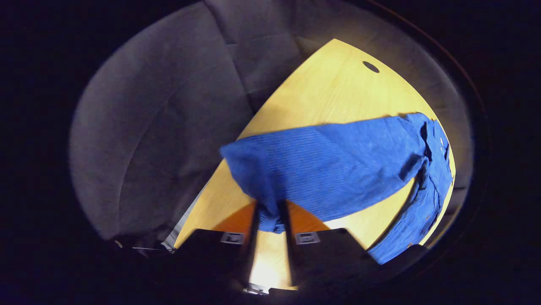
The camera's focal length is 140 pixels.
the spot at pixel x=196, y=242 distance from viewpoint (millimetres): 63
